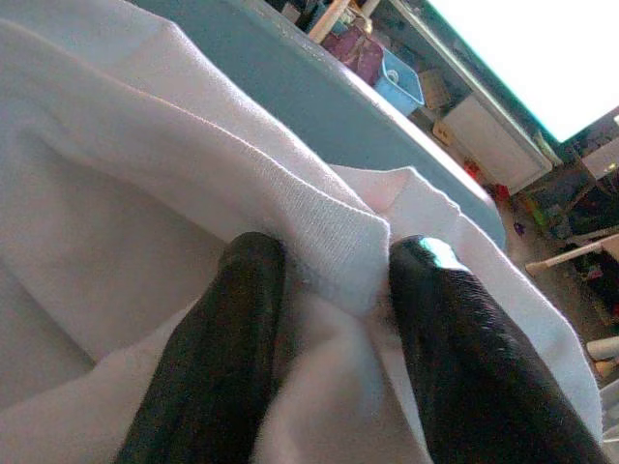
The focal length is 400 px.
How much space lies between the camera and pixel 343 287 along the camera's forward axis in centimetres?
8.5

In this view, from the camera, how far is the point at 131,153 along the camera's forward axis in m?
0.10

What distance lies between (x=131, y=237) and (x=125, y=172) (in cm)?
1.7

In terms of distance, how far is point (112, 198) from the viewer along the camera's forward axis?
0.347 ft

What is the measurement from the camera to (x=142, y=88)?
10.2 cm

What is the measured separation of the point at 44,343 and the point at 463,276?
0.09 metres

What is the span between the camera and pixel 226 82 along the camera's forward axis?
0.356 ft

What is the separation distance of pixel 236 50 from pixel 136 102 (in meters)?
0.11

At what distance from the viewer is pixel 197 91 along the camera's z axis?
10.3 cm

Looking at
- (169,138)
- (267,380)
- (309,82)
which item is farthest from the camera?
(309,82)

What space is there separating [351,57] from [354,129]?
4.636ft

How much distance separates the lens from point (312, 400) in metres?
0.07

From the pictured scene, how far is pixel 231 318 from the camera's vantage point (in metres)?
0.06

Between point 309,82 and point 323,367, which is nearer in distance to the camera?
point 323,367

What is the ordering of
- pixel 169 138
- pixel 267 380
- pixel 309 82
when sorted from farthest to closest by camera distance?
pixel 309 82, pixel 169 138, pixel 267 380

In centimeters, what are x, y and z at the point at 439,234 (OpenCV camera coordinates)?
(3.8, 0.1, 11.9)

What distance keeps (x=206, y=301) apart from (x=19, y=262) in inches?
2.30

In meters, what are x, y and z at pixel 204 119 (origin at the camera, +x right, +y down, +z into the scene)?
(-0.027, -0.028, 0.099)

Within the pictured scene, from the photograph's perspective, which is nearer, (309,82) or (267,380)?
(267,380)

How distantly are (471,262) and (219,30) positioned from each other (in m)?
0.15

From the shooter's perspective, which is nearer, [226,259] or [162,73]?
[226,259]

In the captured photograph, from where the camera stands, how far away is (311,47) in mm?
202

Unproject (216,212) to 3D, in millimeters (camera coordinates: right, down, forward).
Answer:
(-24, -5, 99)
